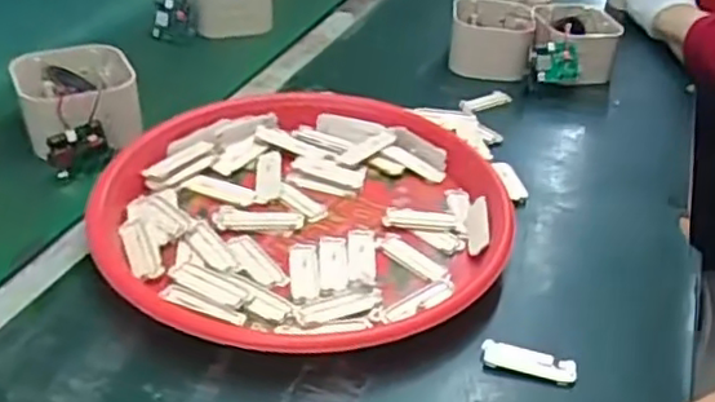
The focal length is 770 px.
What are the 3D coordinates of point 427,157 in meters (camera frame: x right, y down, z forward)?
(0.060, -0.037, 0.638)

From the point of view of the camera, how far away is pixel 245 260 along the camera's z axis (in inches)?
21.13

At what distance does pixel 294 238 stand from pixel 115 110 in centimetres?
20.2

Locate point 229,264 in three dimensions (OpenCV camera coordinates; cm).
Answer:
(-8.5, 4.3, 53.4)

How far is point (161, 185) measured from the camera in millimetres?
594

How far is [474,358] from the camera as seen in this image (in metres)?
0.482

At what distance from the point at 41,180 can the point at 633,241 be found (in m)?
0.465

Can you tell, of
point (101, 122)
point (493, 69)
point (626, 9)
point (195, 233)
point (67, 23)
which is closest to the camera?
point (195, 233)

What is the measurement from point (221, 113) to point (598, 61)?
397 millimetres

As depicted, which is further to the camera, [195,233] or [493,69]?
[493,69]

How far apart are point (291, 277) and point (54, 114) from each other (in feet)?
0.770

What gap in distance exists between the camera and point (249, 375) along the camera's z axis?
1.536 feet

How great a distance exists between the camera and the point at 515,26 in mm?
788

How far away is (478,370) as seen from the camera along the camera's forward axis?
0.475 meters

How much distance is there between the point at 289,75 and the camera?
76.6 cm

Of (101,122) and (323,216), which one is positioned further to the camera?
(101,122)

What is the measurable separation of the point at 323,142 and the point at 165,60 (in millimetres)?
312

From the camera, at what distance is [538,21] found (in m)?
0.811

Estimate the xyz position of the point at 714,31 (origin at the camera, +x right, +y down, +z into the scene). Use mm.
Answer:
(385, -182, 782)

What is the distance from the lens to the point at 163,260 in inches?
20.94

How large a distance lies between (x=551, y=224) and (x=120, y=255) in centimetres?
31.8

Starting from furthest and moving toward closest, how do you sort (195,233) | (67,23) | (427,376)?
(67,23), (195,233), (427,376)

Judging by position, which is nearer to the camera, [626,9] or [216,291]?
[216,291]
